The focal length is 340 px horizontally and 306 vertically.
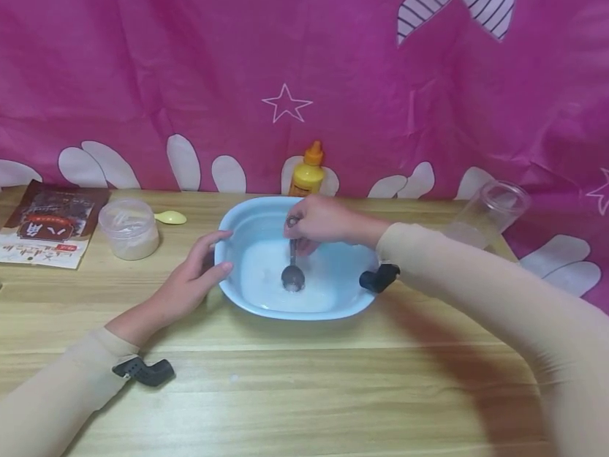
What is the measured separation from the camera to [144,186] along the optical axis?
0.66 meters

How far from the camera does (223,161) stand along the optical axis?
642 millimetres

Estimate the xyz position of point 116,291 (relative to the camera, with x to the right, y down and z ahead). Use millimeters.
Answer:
(-300, 111, 516)

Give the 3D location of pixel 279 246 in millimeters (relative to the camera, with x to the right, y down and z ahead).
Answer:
(-46, 37, 626)

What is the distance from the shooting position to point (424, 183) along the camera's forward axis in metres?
0.72

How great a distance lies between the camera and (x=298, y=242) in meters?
0.55

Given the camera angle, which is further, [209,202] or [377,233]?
[209,202]

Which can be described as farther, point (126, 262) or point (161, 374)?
point (126, 262)

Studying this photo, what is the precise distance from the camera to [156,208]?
0.64 meters

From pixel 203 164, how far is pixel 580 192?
0.62m

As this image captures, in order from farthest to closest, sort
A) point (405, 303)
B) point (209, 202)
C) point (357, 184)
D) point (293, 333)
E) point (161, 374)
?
point (357, 184) > point (209, 202) > point (405, 303) > point (293, 333) > point (161, 374)

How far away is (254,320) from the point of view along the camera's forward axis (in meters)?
0.53

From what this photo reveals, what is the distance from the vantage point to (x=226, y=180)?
683 millimetres

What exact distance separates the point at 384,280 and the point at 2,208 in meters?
0.66

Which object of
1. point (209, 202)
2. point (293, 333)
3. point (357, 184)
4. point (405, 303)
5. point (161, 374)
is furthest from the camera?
point (357, 184)

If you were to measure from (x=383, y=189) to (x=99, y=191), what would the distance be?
589 millimetres

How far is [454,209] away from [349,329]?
414 millimetres

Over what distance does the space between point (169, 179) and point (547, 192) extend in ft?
2.28

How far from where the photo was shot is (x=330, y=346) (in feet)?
1.74

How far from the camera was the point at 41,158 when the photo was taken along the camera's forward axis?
0.53 meters

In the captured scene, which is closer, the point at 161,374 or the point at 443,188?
the point at 161,374

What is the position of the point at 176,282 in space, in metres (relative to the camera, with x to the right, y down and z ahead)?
(-0.178, 0.083, 0.456)

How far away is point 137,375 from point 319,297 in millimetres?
292
